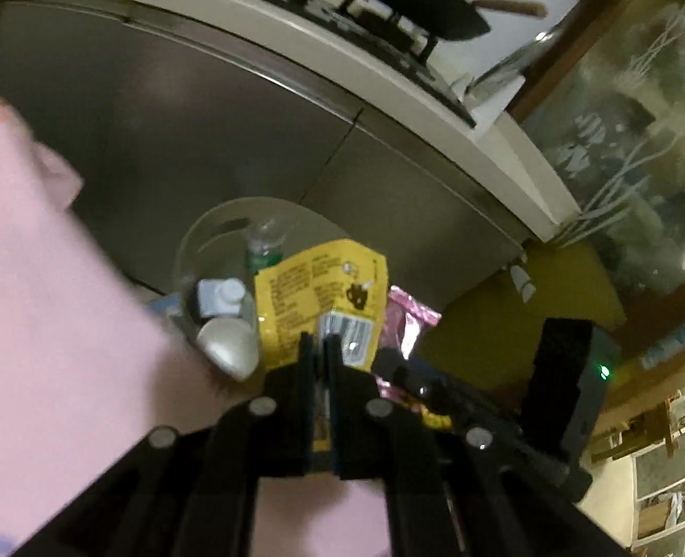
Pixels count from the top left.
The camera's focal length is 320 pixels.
- 3D distance between the surface at [448, 383] and the surface at [509, 283] (centimetres): 43
- closer to camera (the surface at [53, 337] vs the surface at [87, 277]): surface at [53, 337]
- the surface at [448, 383] vs the surface at [410, 262] nearer: surface at [448, 383]
- depth at the surface at [163, 218] (centimetres): 54
